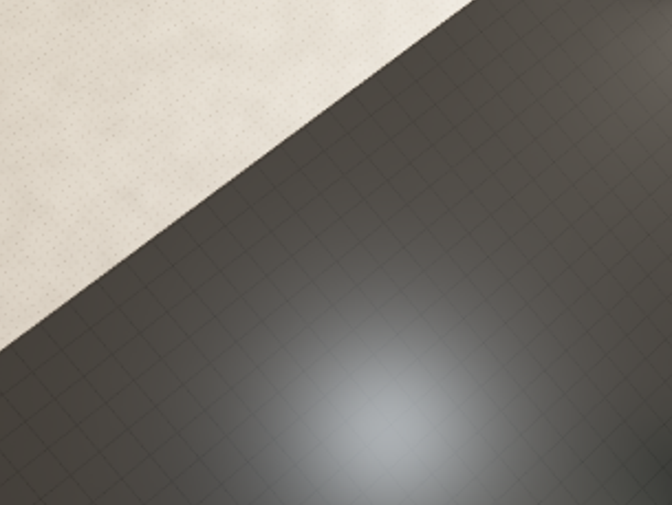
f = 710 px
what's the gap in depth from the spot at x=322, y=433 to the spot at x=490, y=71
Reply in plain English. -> The depth gap between the spot at x=322, y=433 and the farther spot at x=490, y=71 is 4 centimetres.
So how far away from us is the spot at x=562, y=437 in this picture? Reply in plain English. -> From the lens, the spot at x=562, y=437 is about 28 centimetres away.
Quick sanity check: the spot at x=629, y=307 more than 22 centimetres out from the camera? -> yes
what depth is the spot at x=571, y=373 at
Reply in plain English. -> Measured from the camera, the spot at x=571, y=373 is 29 centimetres away.
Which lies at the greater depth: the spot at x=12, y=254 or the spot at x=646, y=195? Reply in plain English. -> Between the spot at x=12, y=254 and the spot at x=646, y=195, the more distant from the lens is the spot at x=12, y=254.
